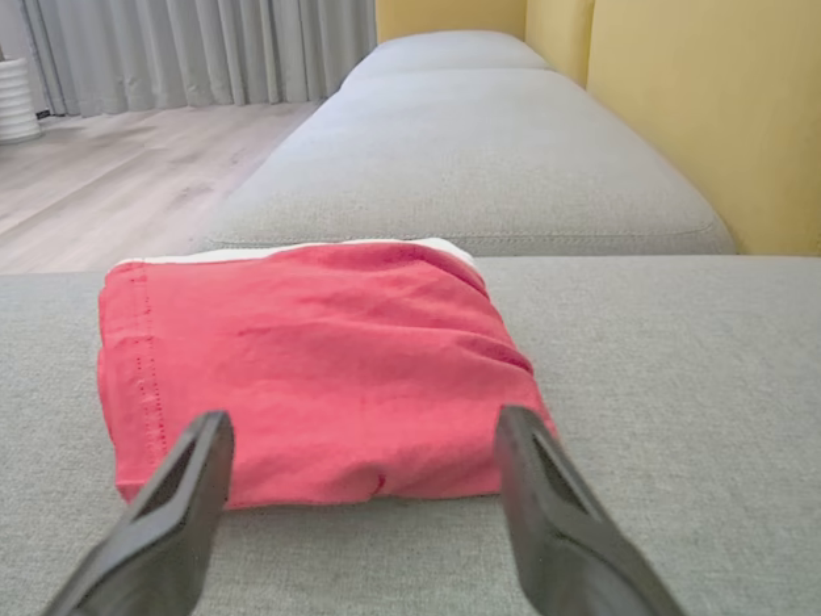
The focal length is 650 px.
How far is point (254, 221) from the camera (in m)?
0.680
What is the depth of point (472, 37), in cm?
219.0
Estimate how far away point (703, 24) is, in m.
0.775
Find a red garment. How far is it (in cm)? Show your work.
Location: (339, 340)
Opposite edges: (98, 386), (529, 363)
Apparent span = √((529 − 98)² + (386 − 363)²) = 432 px
Actual span ≈ 16.6 cm
Depth = focal length × actual span ÷ apparent span = 650 × 16.6 ÷ 432 = 25.0 cm
